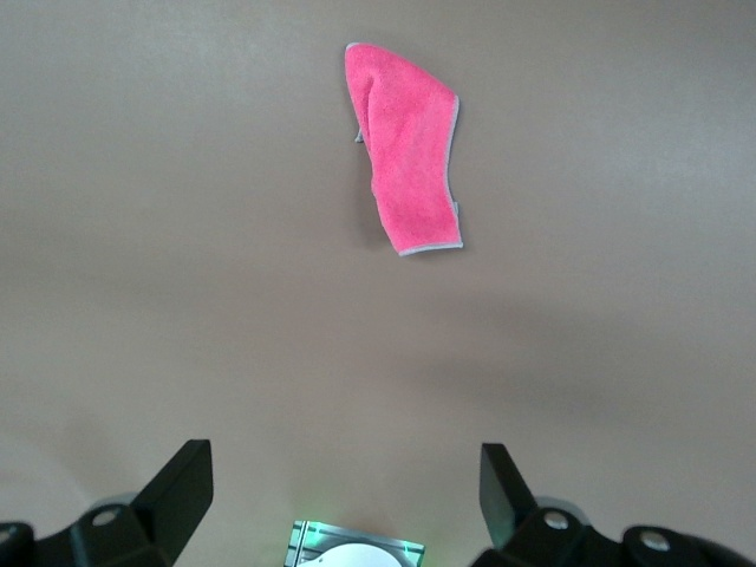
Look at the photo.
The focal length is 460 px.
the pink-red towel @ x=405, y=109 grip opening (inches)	3.7
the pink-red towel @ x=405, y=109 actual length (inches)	8.3
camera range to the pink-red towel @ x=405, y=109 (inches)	19.1
